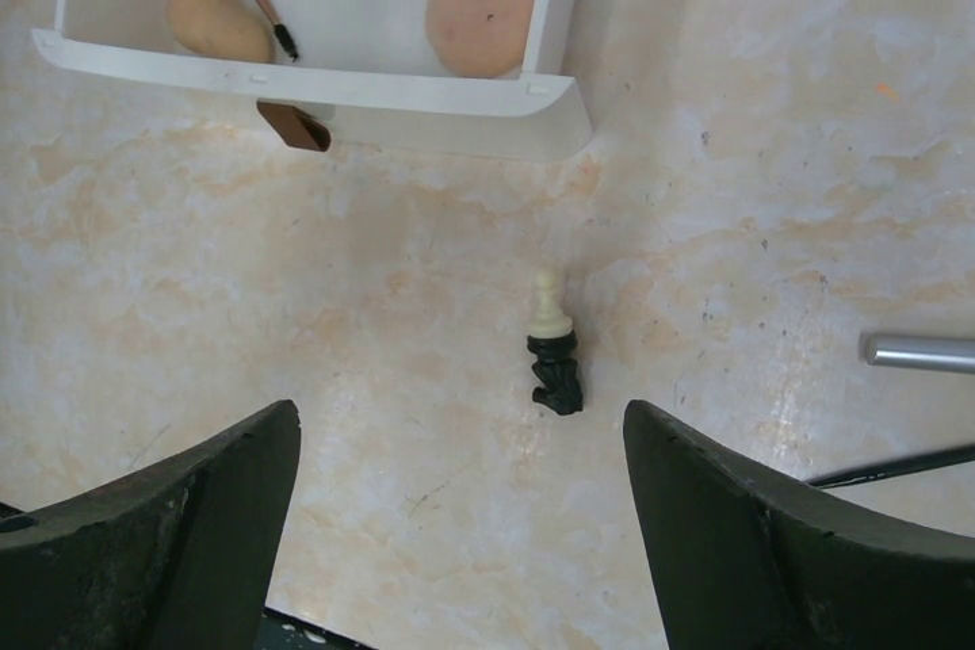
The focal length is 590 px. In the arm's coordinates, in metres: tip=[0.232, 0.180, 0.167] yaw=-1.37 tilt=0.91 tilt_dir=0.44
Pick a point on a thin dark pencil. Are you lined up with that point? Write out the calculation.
Thin dark pencil: pixel (929, 461)
Spot straight below the gripper: (552, 374)
Gap right in the picture ≈ 0.162 m
Gap up in the picture ≈ -0.035 m
Picture right, in the arm's axes = (cos(yaw), sin(yaw)) = (cos(-1.37), sin(-1.37)) = (0.199, -0.980)
Picture up, in the arm's axes = (-sin(yaw), cos(yaw)) = (0.980, 0.199)
Move = gap right × picture right + gap up × picture up = 0.162 × (0.199, -0.980) + (-0.035) × (0.980, 0.199) = (-0.002, -0.166) m
Target = tip + move = (0.232, 0.180) + (-0.002, -0.166) = (0.230, 0.014) m
Distance to move = √((-0.002)² + (-0.166)²) = 0.166 m
Lined up (within 0.02 m)? 0.166 ≥ 0.02, so no
